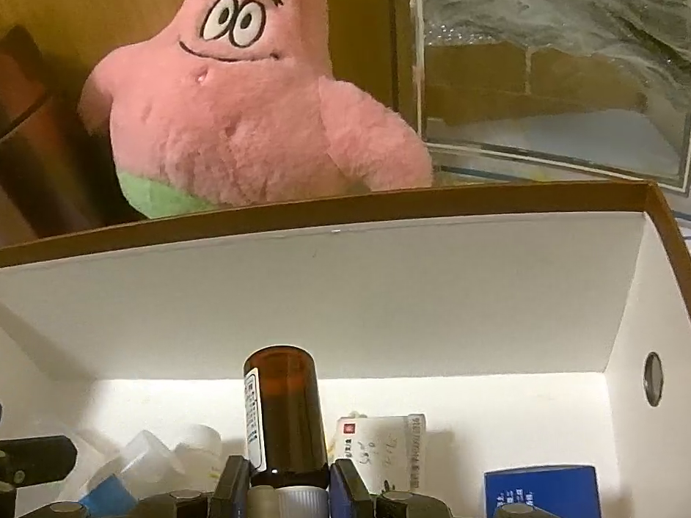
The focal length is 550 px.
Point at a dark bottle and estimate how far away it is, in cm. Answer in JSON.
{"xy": [284, 420], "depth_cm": 14.6}
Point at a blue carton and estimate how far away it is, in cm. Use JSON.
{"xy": [561, 490], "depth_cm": 15.9}
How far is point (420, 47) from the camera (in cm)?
31.3
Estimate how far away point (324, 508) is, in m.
0.133
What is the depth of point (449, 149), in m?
0.348
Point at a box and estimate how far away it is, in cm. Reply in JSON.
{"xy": [508, 314], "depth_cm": 22.4}
